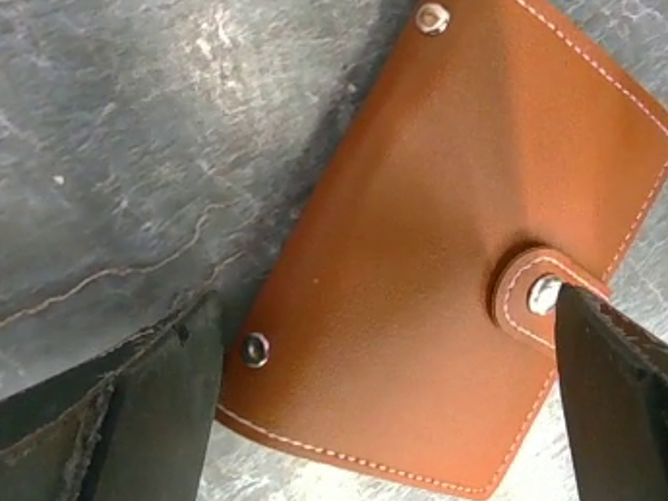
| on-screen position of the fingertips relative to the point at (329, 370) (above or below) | above |
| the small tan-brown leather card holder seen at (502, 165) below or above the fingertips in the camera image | above |
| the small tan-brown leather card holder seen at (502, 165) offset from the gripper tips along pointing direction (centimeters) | 2.8 |
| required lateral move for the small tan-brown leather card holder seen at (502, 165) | right |
